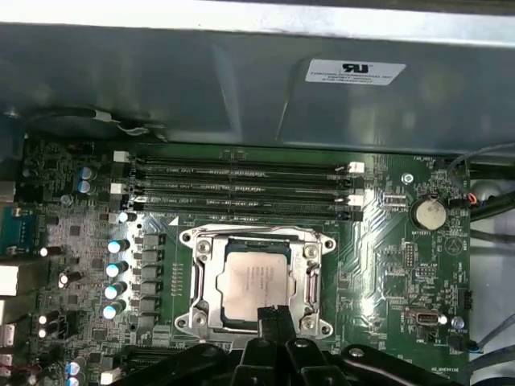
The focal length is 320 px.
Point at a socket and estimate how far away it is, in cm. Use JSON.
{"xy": [200, 277], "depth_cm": 20.5}
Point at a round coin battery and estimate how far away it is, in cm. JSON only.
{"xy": [428, 212], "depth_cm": 20.8}
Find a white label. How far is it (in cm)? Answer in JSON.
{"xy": [355, 71], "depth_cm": 10.5}
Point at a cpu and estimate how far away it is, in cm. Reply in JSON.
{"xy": [253, 277], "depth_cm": 20.2}
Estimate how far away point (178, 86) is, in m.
0.127
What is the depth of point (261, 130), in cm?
18.3
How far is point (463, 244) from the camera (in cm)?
21.3
